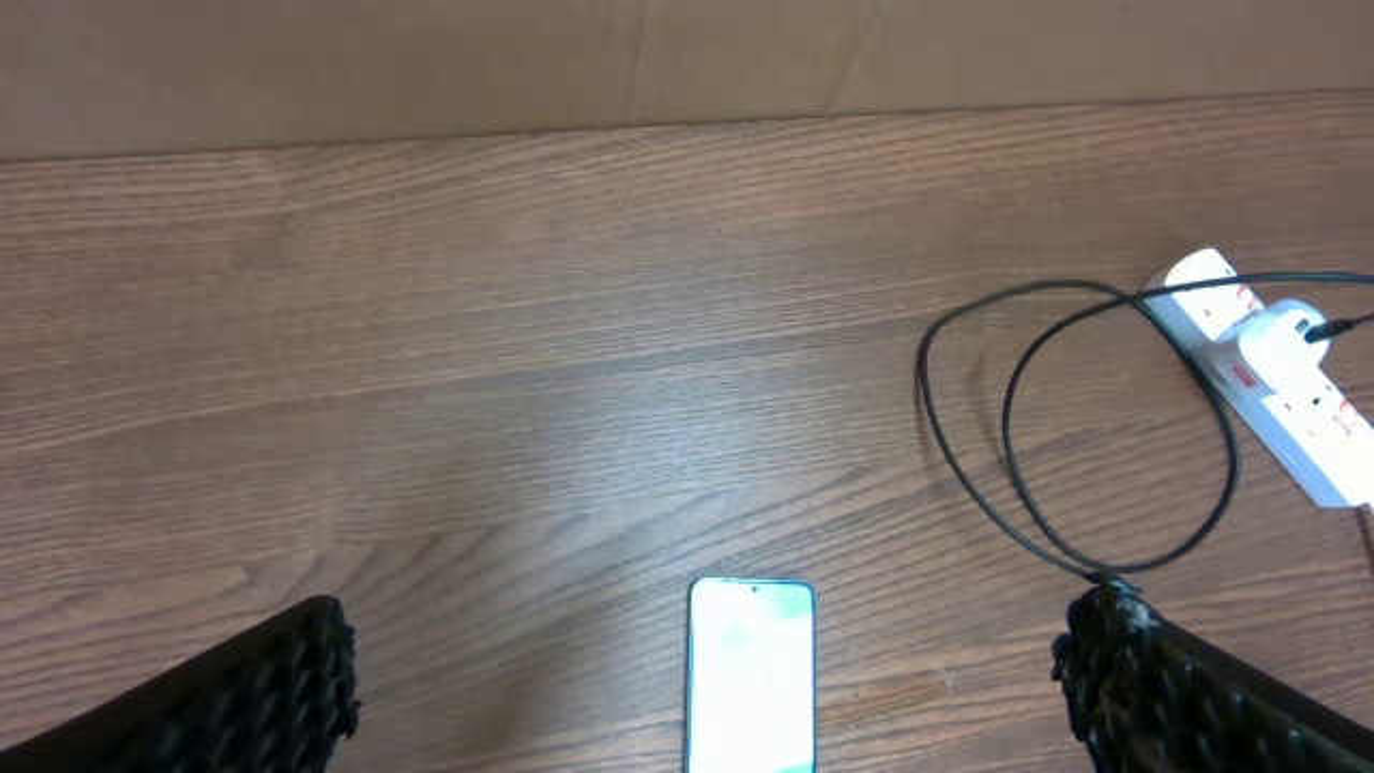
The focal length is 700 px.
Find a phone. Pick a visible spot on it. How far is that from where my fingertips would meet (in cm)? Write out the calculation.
Where the fingertips would meet: at (681, 635), depth ≈ 9.5 cm
Phone: at (752, 630), depth ≈ 41.1 cm
Ahead = object depth − fingertip depth = 41.1 − 9.5 = 31.6 cm
Right of the fingertips ≈ 3.9 cm
Down from the fingertips ≈ 10.9 cm
Total distance = √(ahead² + right² + down²) = √(31.6² + 3.9² + 10.9²) = 33.7 cm
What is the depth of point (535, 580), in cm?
40.4
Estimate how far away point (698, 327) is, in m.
0.46
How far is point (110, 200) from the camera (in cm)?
41.4
